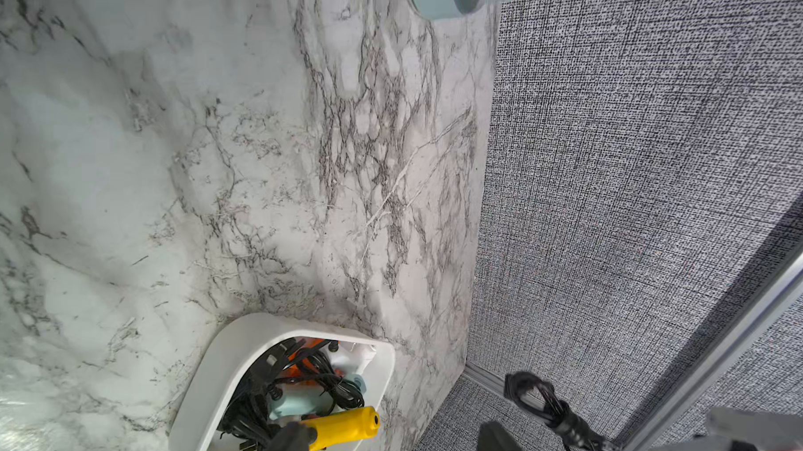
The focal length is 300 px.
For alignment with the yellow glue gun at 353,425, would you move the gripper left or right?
That's left.
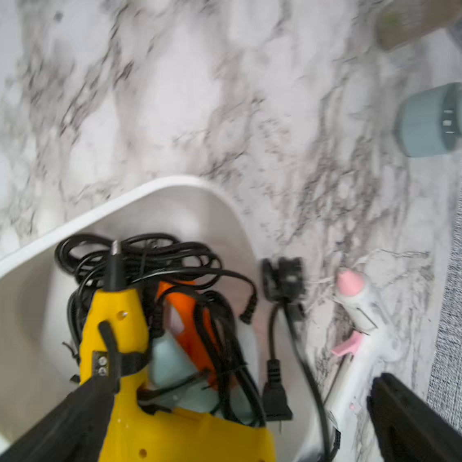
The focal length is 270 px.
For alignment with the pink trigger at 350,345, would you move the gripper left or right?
That's right.
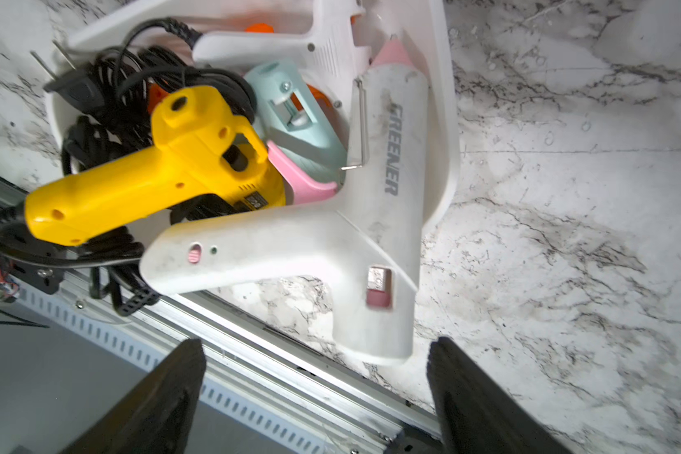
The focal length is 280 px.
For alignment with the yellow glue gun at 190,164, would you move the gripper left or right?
That's left.
